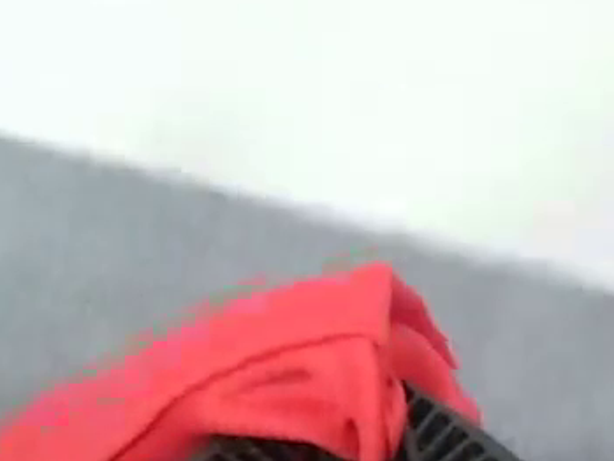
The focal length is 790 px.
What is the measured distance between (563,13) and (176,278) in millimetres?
276

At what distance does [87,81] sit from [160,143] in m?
0.058

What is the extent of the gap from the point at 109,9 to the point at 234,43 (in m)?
0.078

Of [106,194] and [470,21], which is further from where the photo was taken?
[106,194]

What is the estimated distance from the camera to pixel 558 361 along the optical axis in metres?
0.464

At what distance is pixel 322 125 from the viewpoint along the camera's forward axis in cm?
52.4

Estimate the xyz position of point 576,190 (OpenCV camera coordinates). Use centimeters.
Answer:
(17.6, -2.7, 50.5)

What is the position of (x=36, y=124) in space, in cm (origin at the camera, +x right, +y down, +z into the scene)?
(-17.9, -7.1, 56.9)

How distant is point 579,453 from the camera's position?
42.1 cm

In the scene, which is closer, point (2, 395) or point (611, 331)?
point (2, 395)

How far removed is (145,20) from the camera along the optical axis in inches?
20.25

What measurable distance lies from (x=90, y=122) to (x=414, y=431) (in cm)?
47.9

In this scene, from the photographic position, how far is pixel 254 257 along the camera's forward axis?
19.82 inches

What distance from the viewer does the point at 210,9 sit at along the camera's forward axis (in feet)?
1.646

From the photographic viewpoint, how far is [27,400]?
0.423m

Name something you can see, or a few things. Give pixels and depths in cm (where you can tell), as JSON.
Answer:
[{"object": "pale wall", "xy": [373, 11], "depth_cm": 47.8}, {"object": "red shirt", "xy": [250, 382]}]

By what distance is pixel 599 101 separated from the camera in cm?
47.1
